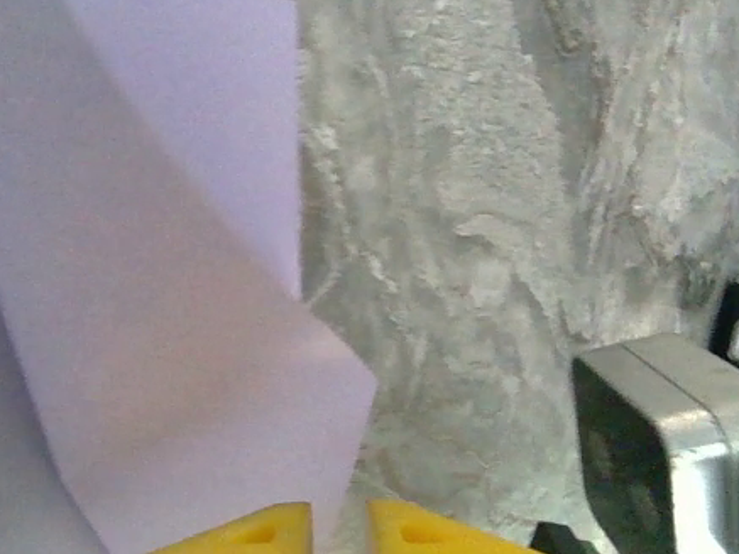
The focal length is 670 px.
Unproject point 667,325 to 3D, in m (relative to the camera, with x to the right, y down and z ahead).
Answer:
(0.157, 0.026, 0.360)

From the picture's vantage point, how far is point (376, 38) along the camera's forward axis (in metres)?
0.140

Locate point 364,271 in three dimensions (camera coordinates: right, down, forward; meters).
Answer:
(-0.001, -0.001, 0.149)

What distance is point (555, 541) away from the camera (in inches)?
6.76

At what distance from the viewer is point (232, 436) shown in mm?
124

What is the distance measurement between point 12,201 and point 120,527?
0.186 feet

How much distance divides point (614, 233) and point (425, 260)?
0.135m

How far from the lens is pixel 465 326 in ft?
0.624

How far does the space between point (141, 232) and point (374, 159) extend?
0.060m

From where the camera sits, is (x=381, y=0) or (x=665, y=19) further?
(x=665, y=19)

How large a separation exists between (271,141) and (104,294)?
0.042 metres

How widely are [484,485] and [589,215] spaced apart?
4.15 inches

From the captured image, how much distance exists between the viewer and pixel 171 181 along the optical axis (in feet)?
0.346

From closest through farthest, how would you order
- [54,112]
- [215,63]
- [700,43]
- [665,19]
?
[54,112]
[215,63]
[665,19]
[700,43]

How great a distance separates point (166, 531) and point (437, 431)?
0.090m

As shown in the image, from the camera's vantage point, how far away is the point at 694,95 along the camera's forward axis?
329mm

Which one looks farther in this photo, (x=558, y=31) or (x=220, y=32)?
(x=558, y=31)

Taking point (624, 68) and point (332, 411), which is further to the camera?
point (624, 68)

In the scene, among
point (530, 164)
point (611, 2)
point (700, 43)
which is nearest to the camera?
point (530, 164)

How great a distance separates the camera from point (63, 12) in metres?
0.088

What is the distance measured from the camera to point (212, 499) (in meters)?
0.122

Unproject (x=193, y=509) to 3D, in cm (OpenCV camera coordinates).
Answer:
(-3.2, 4.3, 11.9)

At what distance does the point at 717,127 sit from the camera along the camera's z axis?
0.375 metres
